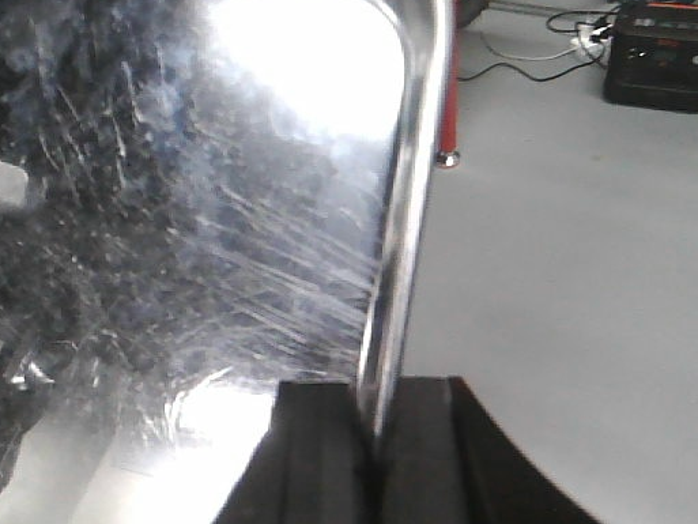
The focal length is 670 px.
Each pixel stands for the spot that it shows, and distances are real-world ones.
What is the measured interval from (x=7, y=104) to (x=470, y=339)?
0.959 metres

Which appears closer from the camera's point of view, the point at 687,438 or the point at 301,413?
the point at 301,413

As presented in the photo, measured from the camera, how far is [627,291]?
1097mm

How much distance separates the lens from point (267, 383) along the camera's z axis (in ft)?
0.584

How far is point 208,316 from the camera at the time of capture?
18.5 cm

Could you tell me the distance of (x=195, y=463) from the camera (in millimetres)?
186

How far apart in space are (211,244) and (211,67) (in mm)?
47

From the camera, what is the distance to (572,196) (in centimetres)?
124.4

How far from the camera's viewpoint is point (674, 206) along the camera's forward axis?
117.6 centimetres

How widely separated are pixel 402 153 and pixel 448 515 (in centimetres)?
8.9

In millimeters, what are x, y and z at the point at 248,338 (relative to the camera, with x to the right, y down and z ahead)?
(-27, 20, 180)

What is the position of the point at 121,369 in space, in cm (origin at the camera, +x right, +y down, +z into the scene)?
(-6.4, 3.0, 19.3)

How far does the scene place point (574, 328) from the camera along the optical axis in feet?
3.567

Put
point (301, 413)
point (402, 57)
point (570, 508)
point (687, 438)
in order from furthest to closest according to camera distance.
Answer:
point (687, 438), point (402, 57), point (301, 413), point (570, 508)

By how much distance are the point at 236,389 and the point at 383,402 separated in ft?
0.263

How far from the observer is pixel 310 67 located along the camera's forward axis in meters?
0.166

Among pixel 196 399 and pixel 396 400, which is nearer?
pixel 396 400

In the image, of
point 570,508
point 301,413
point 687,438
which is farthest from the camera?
point 687,438

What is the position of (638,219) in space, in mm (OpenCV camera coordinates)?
(514, -75, 1191)

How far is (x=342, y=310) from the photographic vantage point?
16.1cm

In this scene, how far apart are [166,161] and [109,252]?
0.035 meters

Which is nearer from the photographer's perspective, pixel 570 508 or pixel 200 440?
pixel 570 508

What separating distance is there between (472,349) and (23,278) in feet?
3.101
